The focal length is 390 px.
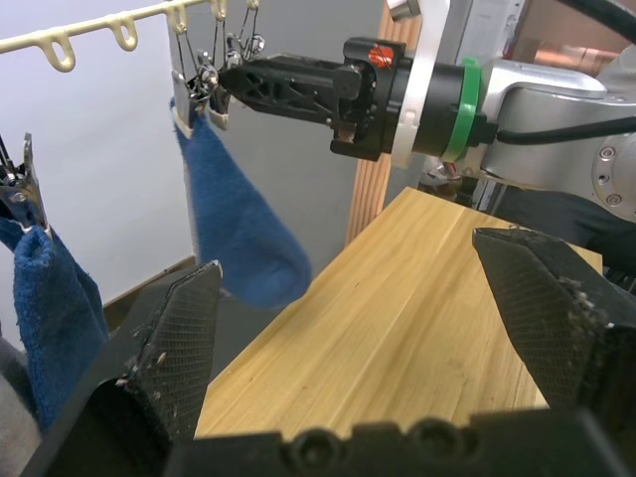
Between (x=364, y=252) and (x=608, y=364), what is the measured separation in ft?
1.271

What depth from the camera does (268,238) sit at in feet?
0.900

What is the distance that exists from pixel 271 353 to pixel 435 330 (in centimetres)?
15.4

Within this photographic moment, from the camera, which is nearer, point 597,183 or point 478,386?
point 597,183

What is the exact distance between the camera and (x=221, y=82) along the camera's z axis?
0.657 ft

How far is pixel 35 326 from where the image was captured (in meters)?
0.156

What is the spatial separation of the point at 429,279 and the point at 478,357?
0.098 metres

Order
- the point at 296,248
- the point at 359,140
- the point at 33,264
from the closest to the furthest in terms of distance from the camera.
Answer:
the point at 33,264 < the point at 359,140 < the point at 296,248

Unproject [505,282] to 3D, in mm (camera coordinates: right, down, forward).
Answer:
(44, 11, 93)

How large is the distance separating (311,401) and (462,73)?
0.251 meters

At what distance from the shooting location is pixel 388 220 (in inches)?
19.52

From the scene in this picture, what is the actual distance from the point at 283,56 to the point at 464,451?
0.652 feet

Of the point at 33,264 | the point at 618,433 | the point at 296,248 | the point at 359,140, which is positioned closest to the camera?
the point at 618,433

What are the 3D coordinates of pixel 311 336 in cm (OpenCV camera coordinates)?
(-0.7, 9.1, 35.7)

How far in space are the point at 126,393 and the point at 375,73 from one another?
0.174 m

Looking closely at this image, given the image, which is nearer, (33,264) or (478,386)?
(33,264)

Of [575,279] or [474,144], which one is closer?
[575,279]

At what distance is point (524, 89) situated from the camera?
180mm

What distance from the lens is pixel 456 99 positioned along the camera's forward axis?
186mm

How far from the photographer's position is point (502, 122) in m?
0.190

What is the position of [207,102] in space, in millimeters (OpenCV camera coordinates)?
(-59, -70, 203)

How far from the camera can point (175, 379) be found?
0.072 m

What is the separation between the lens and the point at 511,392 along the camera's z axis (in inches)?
12.67
